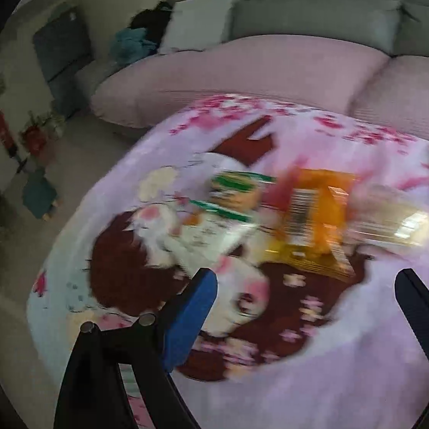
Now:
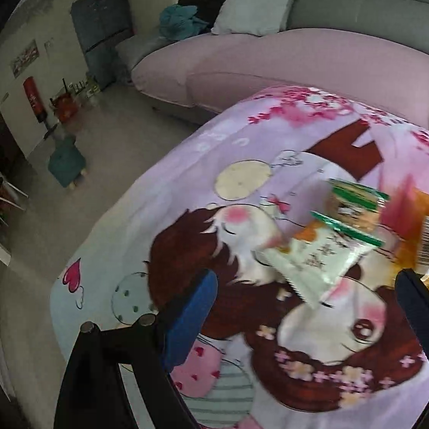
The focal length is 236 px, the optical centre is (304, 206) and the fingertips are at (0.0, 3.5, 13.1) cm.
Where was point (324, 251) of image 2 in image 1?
[207, 233]
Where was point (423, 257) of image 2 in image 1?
[290, 227]
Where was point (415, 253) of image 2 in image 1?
[284, 225]
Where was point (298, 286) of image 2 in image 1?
[188, 266]
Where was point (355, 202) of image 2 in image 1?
[230, 186]
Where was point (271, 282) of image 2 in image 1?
[172, 265]
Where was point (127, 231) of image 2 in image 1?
[77, 240]
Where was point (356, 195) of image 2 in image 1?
[234, 180]
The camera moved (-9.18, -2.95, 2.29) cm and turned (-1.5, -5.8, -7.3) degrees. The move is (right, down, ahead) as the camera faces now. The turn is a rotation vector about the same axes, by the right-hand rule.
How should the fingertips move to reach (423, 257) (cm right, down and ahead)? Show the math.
In image 1: (290, 227)
Lens distortion: too large to triangulate
Depth ≈ 17.5 cm
Right of the camera ≈ 9.8 cm
Down from the camera ≈ 4.2 cm
From the fingertips = (right, down, depth) − fingertips = (9.8, 4.2, 17.5) − (0.0, 3.5, 13.1) = (9.8, 0.7, 4.4) cm
Between the fingers? no
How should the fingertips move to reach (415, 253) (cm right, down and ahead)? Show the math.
In image 1: (284, 225)
Lens distortion: too large to triangulate
Depth ≈ 18.6 cm
Right of the camera ≈ 9.6 cm
Down from the camera ≈ 4.1 cm
From the fingertips = (right, down, depth) − fingertips = (9.6, 4.1, 18.6) − (0.0, 3.5, 13.1) = (9.6, 0.6, 5.5) cm
Between the fingers? no
